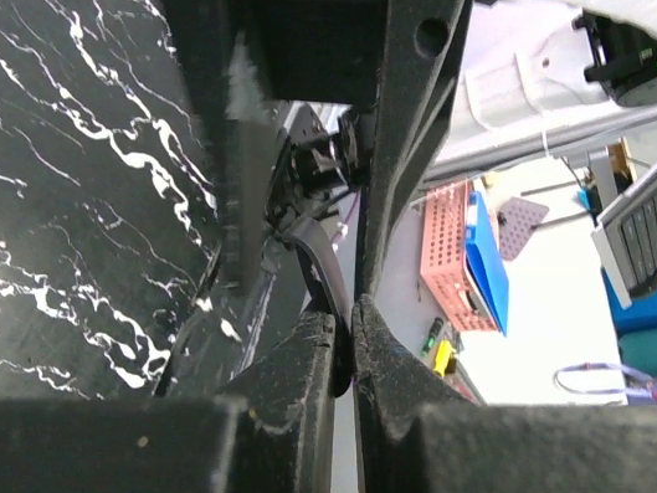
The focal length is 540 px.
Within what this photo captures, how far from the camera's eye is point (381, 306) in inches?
29.94

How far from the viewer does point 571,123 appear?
77.7 centimetres

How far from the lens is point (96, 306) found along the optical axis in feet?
1.228

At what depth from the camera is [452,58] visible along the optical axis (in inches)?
5.68

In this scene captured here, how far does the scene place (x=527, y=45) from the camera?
0.444m

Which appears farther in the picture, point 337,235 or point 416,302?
point 416,302

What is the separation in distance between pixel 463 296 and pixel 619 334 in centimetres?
202.5

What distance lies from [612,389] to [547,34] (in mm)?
2186

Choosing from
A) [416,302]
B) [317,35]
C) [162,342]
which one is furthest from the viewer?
[416,302]

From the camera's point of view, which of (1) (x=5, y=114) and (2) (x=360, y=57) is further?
(1) (x=5, y=114)

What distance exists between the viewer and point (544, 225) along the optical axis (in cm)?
289.3

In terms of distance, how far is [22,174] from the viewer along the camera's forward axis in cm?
34.8

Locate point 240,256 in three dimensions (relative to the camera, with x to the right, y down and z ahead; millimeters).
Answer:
(-26, 3, 163)

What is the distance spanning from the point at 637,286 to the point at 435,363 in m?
0.445

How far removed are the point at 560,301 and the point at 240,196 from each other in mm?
2689

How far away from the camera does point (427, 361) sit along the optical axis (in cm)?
85.5

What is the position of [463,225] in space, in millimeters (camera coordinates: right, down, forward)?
(232, -36, 908)
